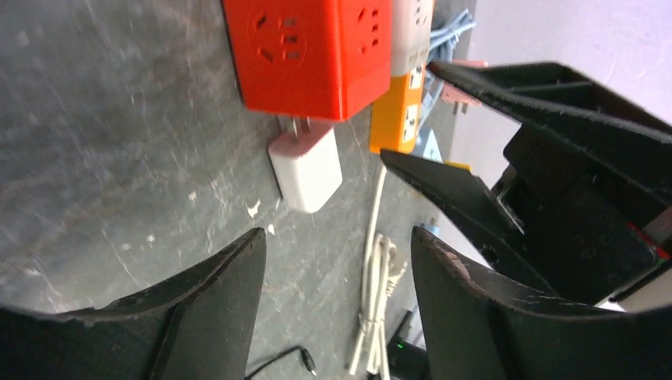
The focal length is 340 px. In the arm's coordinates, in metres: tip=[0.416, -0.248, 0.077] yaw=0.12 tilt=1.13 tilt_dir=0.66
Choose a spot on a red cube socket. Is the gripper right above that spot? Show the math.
Red cube socket: at (311, 45)
Going straight down, the gripper lands at: (222, 202)
Error right in the picture ≈ 0.013 m
Error up in the picture ≈ 0.076 m
Picture right, in the arm's axes = (cos(yaw), sin(yaw)) = (cos(0.12), sin(0.12)) = (0.993, 0.120)
Picture up, in the arm's axes = (-sin(yaw), cos(yaw)) = (-0.120, 0.993)
Move = error right × picture right + error up × picture up = 0.013 × (0.993, 0.120) + 0.076 × (-0.120, 0.993) = (0.004, 0.077) m
New position = tip + move = (0.416, -0.248) + (0.004, 0.077) = (0.420, -0.171) m
Distance to move = √(0.004² + 0.077²) = 0.077 m
Lined up (within 0.02 m)? 0.077 ≥ 0.02, so no
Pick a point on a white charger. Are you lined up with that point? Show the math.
White charger: at (302, 150)
Going straight down, the gripper lands at: (222, 202)
Error right in the picture ≈ 0.041 m
Error up in the picture ≈ 0.021 m
Picture right, in the arm's axes = (cos(yaw), sin(yaw)) = (cos(0.12), sin(0.12)) = (0.993, 0.120)
Picture up, in the arm's axes = (-sin(yaw), cos(yaw)) = (-0.120, 0.993)
Move = error right × picture right + error up × picture up = 0.041 × (0.993, 0.120) + 0.021 × (-0.120, 0.993) = (0.038, 0.026) m
New position = tip + move = (0.416, -0.248) + (0.038, 0.026) = (0.454, -0.222) m
Distance to move = √(0.038² + 0.026²) = 0.046 m
Lined up (within 0.02 m)? 0.046 ≥ 0.02, so no
